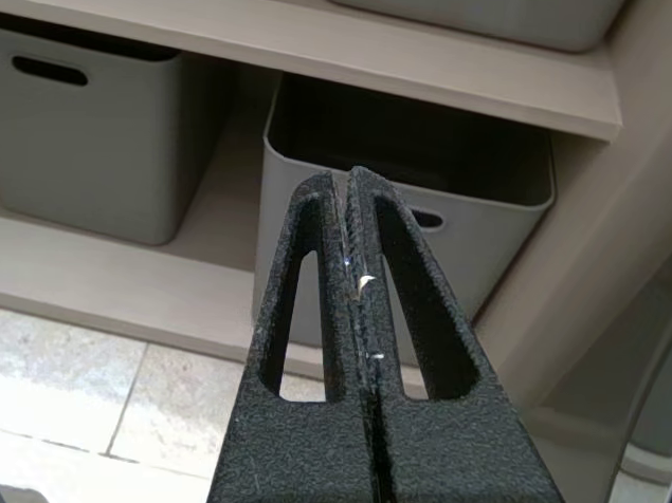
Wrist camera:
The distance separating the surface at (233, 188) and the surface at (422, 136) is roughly 274 millimeters.
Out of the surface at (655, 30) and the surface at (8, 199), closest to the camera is the surface at (655, 30).
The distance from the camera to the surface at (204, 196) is 942 millimeters.
